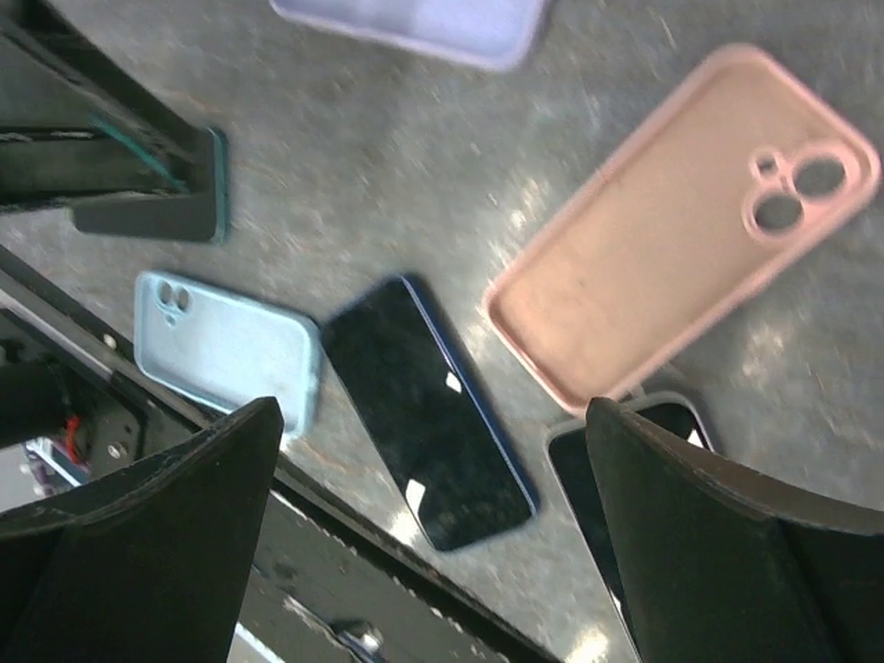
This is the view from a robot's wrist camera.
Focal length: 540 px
### Suppose a robot drags the pink case at (677, 223) a little to the left. Relative to the image, is that away from the centre or toward the centre?
toward the centre

### Suppose you stand behind the camera facing the same way. Which shoulder, right or left, is the pink case at (677, 223) closer to?
right

